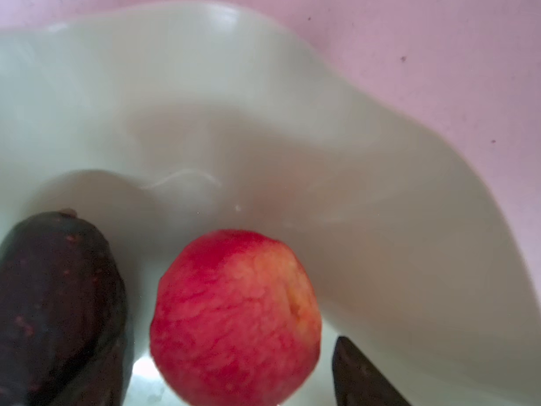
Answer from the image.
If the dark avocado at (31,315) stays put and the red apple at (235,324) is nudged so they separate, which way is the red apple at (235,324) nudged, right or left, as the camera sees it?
Right.
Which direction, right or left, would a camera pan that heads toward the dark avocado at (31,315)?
Left.
